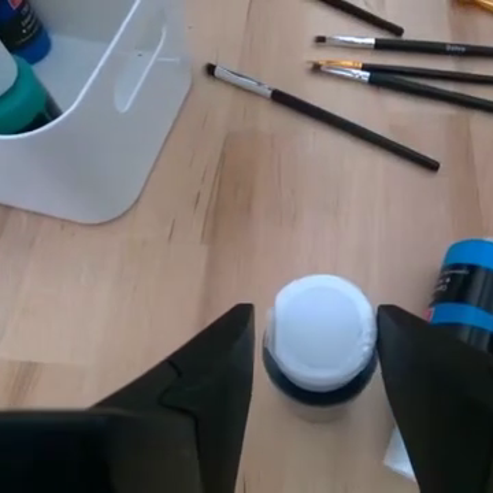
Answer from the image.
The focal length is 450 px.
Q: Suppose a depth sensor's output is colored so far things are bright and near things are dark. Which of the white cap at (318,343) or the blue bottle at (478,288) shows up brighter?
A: the blue bottle
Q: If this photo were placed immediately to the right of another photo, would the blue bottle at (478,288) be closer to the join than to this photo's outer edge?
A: no
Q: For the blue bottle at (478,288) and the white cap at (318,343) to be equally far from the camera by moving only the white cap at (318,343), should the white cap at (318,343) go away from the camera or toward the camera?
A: away from the camera
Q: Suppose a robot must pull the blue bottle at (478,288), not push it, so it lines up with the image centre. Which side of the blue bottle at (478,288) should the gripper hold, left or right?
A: left
